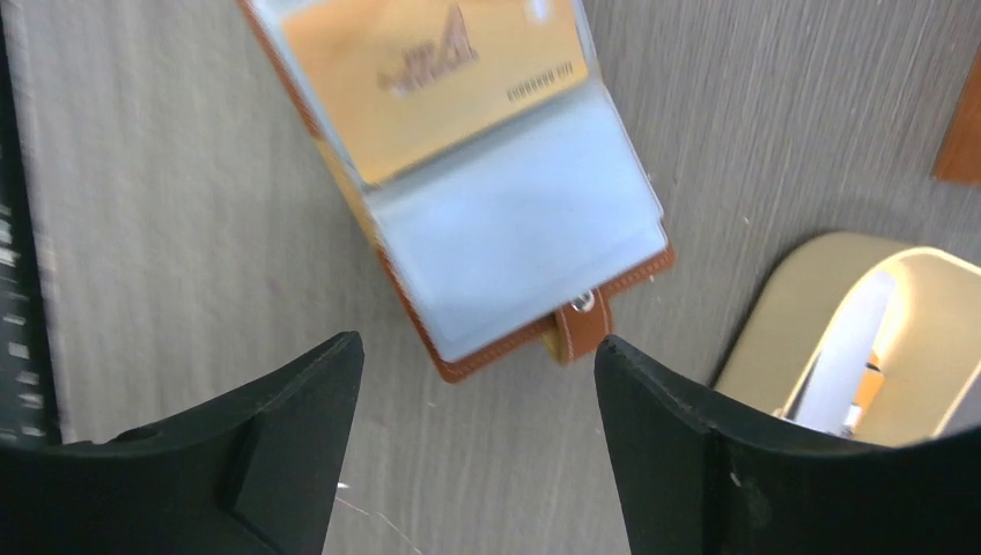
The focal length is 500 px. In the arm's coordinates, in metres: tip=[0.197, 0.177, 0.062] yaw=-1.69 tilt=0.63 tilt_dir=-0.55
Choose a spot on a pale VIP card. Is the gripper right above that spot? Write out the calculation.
Pale VIP card: at (423, 68)
Going straight down, the gripper lands at: (456, 317)
Error right in the picture ≈ -0.006 m
Error up in the picture ≈ 0.079 m
Picture right, in the arm's axes = (cos(yaw), sin(yaw)) = (cos(-1.69), sin(-1.69)) = (-0.119, -0.993)
Picture up, in the arm's axes = (-sin(yaw), cos(yaw)) = (0.993, -0.119)
Move = error right * picture right + error up * picture up = -0.006 * (-0.119, -0.993) + 0.079 * (0.993, -0.119) = (0.079, -0.003) m
Goal = tip + move = (0.197, 0.177) + (0.079, -0.003) = (0.276, 0.174) m
Length of the move = sqrt(0.079^2 + (-0.003)^2) = 0.079 m
Lined up (within 0.02 m)? 0.079 >= 0.02, so no
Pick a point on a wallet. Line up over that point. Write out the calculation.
Wallet: at (448, 91)
Going straight down, the gripper lands at: (456, 317)
Error right in the picture ≈ 0.001 m
Error up in the picture ≈ 0.072 m
Picture right, in the arm's axes = (cos(yaw), sin(yaw)) = (cos(-1.69), sin(-1.69)) = (-0.119, -0.993)
Picture up, in the arm's axes = (-sin(yaw), cos(yaw)) = (0.993, -0.119)
Move = error right * picture right + error up * picture up = 0.001 * (-0.119, -0.993) + 0.072 * (0.993, -0.119) = (0.071, -0.010) m
Goal = tip + move = (0.197, 0.177) + (0.071, -0.010) = (0.268, 0.167) m
Length of the move = sqrt(0.071^2 + (-0.010)^2) = 0.072 m
Lined up already (within 0.02 m)? 0.072 >= 0.02, so no
